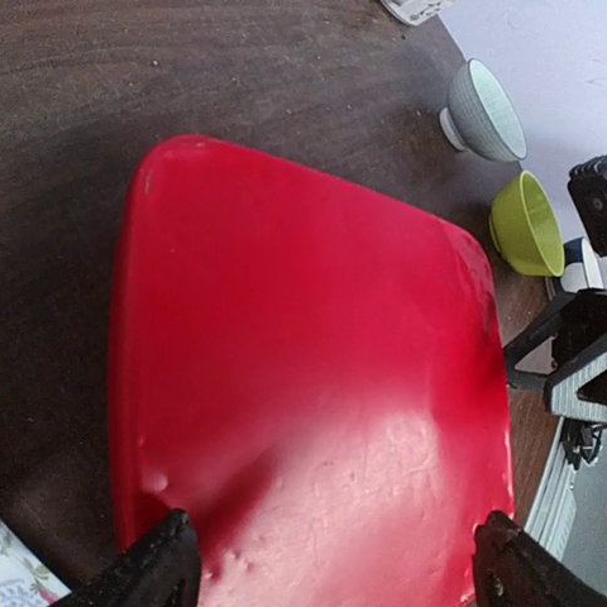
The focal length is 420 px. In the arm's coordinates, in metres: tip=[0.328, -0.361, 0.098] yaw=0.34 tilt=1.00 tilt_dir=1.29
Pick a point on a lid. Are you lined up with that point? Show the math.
Lid: pixel (297, 381)
Where the gripper would land if lowered straight down: (280, 522)
Error right in the picture ≈ 0.004 m
Error up in the picture ≈ 0.041 m
Picture right, in the arm's axes = (cos(yaw), sin(yaw)) = (cos(0.34), sin(0.34)) = (0.943, 0.333)
Picture up, in the arm's axes = (-sin(yaw), cos(yaw)) = (-0.333, 0.943)
Move = error right × picture right + error up × picture up = 0.004 × (0.943, 0.333) + 0.041 × (-0.333, 0.943) = (-0.010, 0.040) m
New position = tip + move = (0.328, -0.361) + (-0.010, 0.040) = (0.318, -0.321) m
Distance to move = √((-0.010)² + 0.040²) = 0.041 m
Lined up (within 0.02 m)? 0.041 ≥ 0.02, so no
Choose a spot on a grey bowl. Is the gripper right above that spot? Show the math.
Grey bowl: pixel (486, 113)
Where the gripper would land if lowered straight down: (280, 522)
Error right in the picture ≈ 0.197 m
Error up in the picture ≈ 0.292 m
Picture right, in the arm's axes = (cos(yaw), sin(yaw)) = (cos(0.34), sin(0.34)) = (0.943, 0.333)
Picture up, in the arm's axes = (-sin(yaw), cos(yaw)) = (-0.333, 0.943)
Move = error right × picture right + error up × picture up = 0.197 × (0.943, 0.333) + 0.292 × (-0.333, 0.943) = (0.089, 0.341) m
New position = tip + move = (0.328, -0.361) + (0.089, 0.341) = (0.417, -0.020) m
Distance to move = √(0.089² + 0.341²) = 0.352 m
Lined up (within 0.02 m)? 0.352 ≥ 0.02, so no
